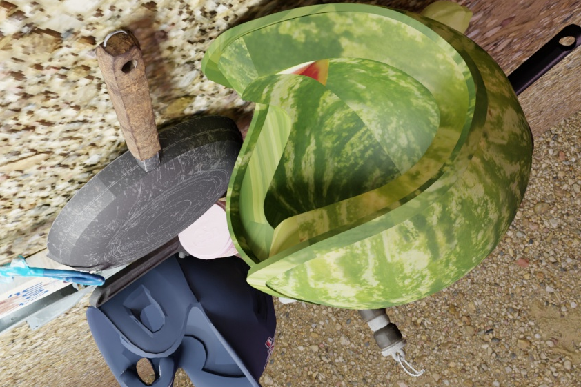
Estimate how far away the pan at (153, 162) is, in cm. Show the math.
Endpoints: (132, 33), (71, 267)
Real size ~ 19.5 cm
Apparent size = sqrt((132 - 71)**2 + (267 - 33)**2) = 242 px
Focal length ~ 630 px
Distance = focal length * real size / apparent size = 630 * 19.5 / 242 = 50.8 cm
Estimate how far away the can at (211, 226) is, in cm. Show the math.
Endpoints: (220, 200), (234, 255)
Real size ~ 6.6 cm
Apparent size = sqrt((234 - 220)**2 + (255 - 200)**2) = 57 px
Distance = focal length * real size / apparent size = 630 * 6.6 / 57 = 72.9 cm
